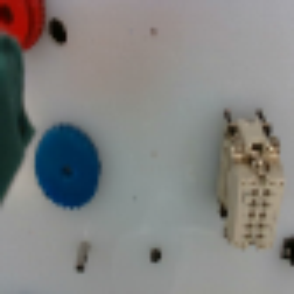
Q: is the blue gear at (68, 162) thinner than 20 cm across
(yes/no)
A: yes
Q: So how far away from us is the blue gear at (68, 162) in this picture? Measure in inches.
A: 11.4 in
